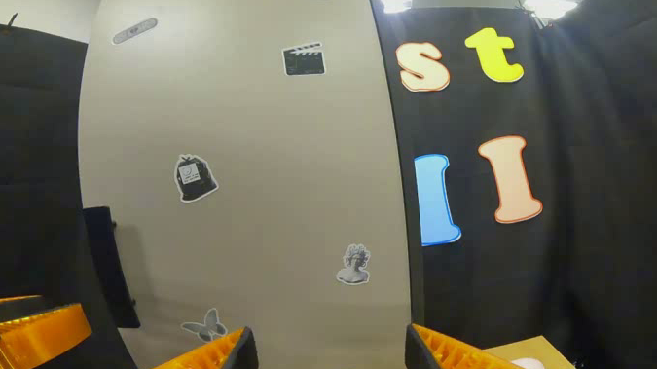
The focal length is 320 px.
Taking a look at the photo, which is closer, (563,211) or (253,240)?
(253,240)

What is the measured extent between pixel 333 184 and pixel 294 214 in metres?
0.055

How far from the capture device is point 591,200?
0.712 meters

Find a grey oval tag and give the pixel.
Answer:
(134, 29)

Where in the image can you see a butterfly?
(209, 325)

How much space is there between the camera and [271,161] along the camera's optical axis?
0.316m

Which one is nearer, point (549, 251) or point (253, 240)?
point (253, 240)

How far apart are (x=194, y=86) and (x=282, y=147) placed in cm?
12.5

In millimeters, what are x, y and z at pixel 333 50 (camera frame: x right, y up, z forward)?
(6, 179, 334)

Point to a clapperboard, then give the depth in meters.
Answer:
[304, 59], 0.328 meters

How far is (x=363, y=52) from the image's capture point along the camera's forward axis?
0.342m

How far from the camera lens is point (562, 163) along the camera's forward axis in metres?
0.819

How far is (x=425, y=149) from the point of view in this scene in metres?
0.954

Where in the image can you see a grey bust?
(353,264)

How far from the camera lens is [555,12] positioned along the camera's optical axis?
86.2 centimetres

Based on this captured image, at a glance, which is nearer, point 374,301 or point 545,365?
point 374,301

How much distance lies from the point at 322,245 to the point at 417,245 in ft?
0.372

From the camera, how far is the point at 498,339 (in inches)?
30.26

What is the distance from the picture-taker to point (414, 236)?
0.348 metres

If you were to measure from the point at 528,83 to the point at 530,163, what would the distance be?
0.352m

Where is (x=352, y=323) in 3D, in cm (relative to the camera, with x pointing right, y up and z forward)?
(2.9, -18.4, 32.9)
